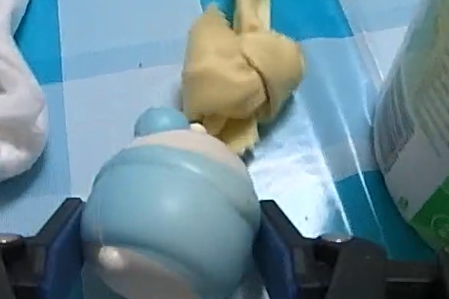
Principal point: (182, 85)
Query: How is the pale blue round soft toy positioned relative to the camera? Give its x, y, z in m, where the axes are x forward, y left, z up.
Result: (0.122, 0.000, -0.029)
